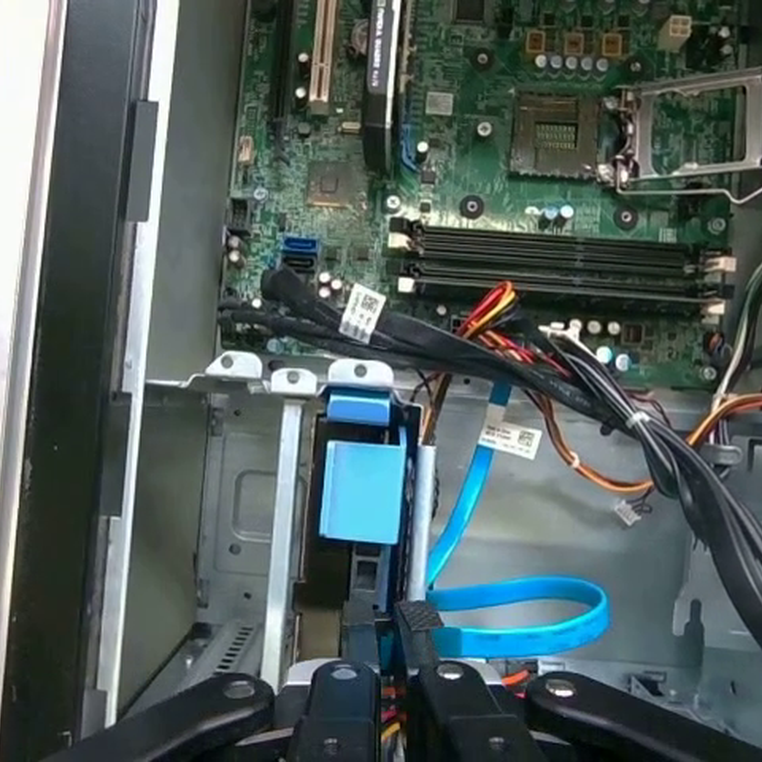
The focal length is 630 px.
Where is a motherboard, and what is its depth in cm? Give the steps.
Position in the image: (429, 143)
Opposite edges: (234, 172), (725, 195)
Size in pixels = sqrt((725 - 234)^2 + (195 - 172)^2) = 492 px
Real size: about 23.9 cm
Distance = focal length * real size / size in pixels = 630 * 23.9 / 492 = 30.6 cm
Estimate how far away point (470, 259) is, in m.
0.302
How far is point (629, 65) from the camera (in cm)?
30.7
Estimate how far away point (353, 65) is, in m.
0.314
